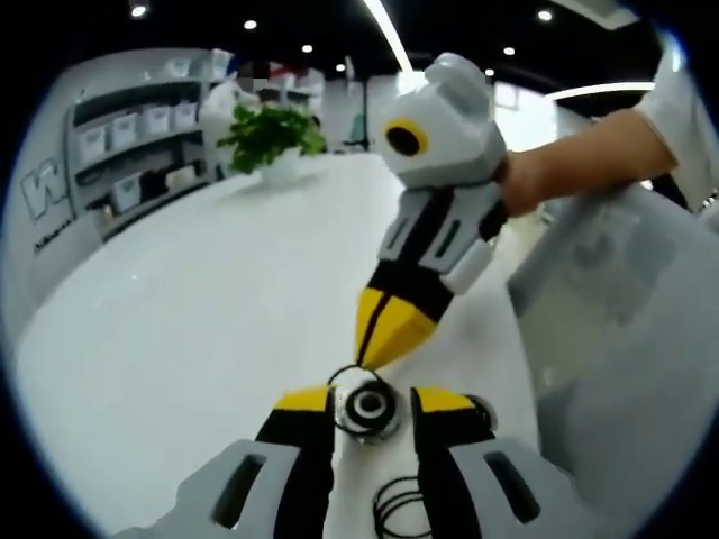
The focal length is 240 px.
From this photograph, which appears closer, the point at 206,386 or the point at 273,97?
the point at 206,386

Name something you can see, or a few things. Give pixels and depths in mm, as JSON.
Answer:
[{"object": "metal wheel", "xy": [370, 412], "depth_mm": 125}]

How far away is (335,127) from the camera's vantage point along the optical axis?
4167 mm

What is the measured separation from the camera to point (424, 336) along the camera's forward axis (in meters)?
0.128

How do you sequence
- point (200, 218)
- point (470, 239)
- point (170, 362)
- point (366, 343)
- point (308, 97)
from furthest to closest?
point (308, 97) > point (200, 218) > point (170, 362) > point (366, 343) > point (470, 239)

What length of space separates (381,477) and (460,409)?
0.078 metres

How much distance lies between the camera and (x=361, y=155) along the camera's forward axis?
1464mm

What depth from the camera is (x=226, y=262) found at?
0.316 metres

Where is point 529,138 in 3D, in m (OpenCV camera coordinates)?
(3.276, -2.759, 3.382)

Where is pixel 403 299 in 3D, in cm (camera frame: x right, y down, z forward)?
(2.0, 1.3, 12.9)

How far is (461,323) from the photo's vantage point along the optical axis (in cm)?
21.3

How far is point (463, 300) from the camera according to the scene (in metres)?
0.242

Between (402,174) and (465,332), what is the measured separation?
0.484 feet

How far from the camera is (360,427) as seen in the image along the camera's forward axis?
0.118 m

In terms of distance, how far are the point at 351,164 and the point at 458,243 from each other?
1.110 metres

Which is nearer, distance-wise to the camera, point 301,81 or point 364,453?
point 364,453

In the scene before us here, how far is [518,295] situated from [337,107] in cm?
510.1

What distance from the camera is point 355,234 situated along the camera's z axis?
14.95 inches
